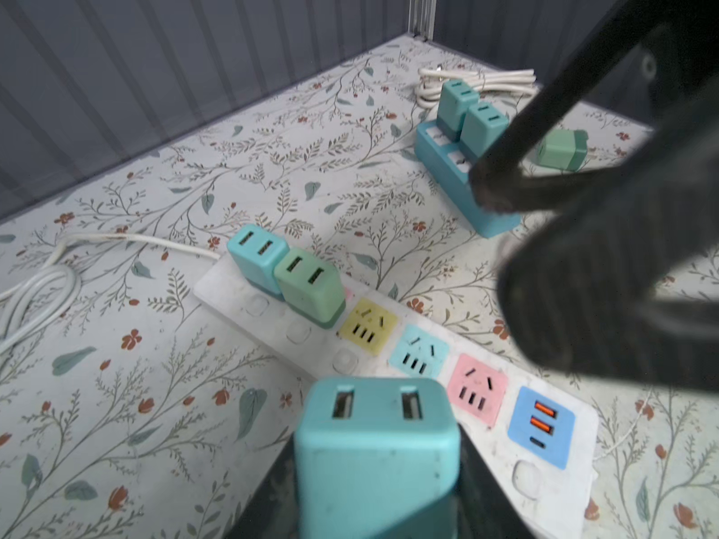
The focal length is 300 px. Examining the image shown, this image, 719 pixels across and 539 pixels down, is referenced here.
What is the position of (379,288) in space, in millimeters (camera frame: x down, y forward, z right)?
(16, 278, 20)

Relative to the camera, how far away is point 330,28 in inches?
20.82

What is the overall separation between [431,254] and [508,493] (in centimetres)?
18.5

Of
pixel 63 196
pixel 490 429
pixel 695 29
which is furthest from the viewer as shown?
pixel 63 196

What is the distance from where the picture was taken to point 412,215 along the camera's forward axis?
1.069 feet

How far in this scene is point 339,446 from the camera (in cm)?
7.0

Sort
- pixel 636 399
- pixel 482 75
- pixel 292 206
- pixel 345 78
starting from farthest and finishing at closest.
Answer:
pixel 345 78 → pixel 482 75 → pixel 292 206 → pixel 636 399

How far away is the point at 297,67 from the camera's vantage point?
530mm

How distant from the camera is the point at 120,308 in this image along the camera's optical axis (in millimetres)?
287

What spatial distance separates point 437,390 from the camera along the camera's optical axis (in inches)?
3.36

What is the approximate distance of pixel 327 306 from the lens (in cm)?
20.4

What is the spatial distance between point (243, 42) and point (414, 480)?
557 mm

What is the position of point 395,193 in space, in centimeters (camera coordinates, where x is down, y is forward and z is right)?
(-8.2, 34.7, 4.3)

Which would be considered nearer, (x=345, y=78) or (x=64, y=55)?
(x=64, y=55)

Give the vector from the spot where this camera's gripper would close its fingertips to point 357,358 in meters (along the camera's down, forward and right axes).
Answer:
(0.007, 0.117, -0.005)

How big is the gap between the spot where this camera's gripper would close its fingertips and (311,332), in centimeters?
13.8

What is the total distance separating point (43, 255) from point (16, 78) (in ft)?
0.58

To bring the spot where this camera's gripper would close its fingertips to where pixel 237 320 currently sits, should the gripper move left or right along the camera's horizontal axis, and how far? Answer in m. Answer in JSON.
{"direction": "left", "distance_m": 0.097}

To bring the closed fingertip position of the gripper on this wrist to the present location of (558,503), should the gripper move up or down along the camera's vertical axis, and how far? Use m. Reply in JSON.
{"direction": "down", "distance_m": 0.070}

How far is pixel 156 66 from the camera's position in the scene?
40.8cm

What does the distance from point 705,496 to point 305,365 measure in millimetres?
267

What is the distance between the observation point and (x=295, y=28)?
490 millimetres

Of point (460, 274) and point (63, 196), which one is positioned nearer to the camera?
point (460, 274)

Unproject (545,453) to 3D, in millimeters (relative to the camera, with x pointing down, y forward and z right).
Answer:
(102, 173, 110)

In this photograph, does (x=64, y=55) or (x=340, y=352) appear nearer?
(x=340, y=352)

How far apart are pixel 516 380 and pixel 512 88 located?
0.41 m

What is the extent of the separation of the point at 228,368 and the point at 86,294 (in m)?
0.17
